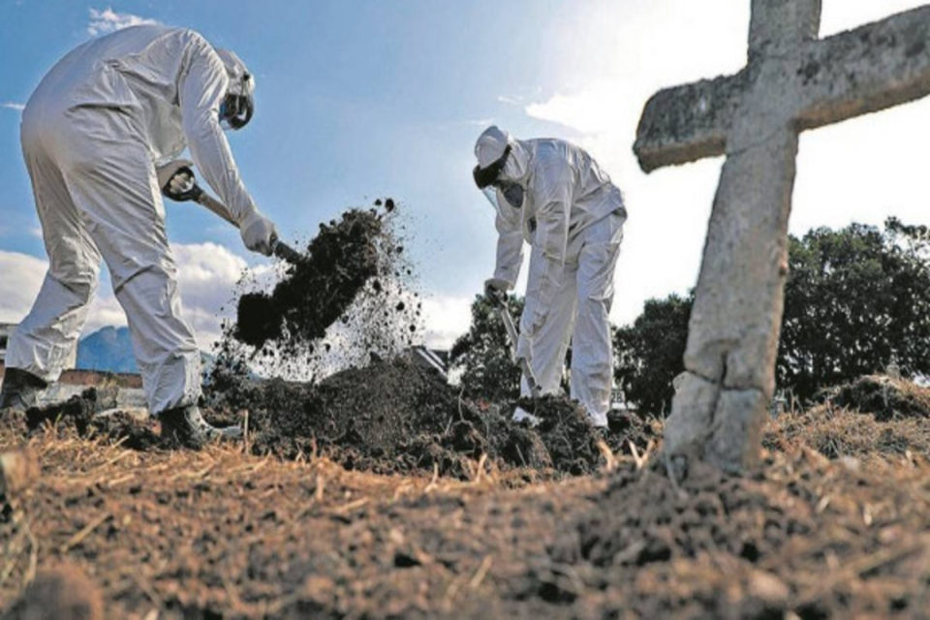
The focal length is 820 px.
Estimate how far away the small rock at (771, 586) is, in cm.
122.7
